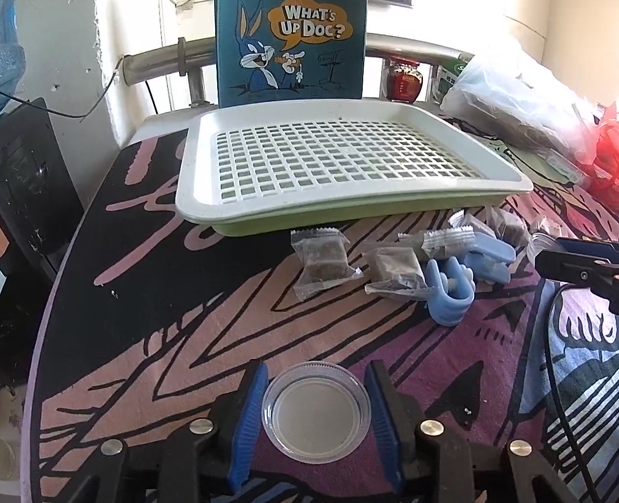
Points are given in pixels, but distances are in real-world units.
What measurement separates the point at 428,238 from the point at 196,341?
5.64 inches

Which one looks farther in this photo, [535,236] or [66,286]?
[535,236]

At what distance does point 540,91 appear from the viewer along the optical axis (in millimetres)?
373

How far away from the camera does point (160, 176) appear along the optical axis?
28.9 centimetres

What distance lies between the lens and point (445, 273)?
0.576 ft

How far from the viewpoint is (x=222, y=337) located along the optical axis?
0.499 ft

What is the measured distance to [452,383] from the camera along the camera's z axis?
132 millimetres

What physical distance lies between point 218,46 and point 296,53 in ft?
0.428

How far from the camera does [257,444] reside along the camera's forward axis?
110 millimetres

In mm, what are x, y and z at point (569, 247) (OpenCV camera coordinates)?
(194, -10, 170)

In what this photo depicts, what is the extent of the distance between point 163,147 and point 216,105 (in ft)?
0.714

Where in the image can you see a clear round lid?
[315,411]

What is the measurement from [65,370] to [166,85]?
3.262ft

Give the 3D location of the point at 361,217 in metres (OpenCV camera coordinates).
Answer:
(0.039, -0.026, 0.233)

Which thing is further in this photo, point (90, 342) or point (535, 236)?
point (535, 236)

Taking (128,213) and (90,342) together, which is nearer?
(90,342)

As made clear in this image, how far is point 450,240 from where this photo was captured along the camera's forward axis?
0.177 metres

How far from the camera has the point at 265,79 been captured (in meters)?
0.463
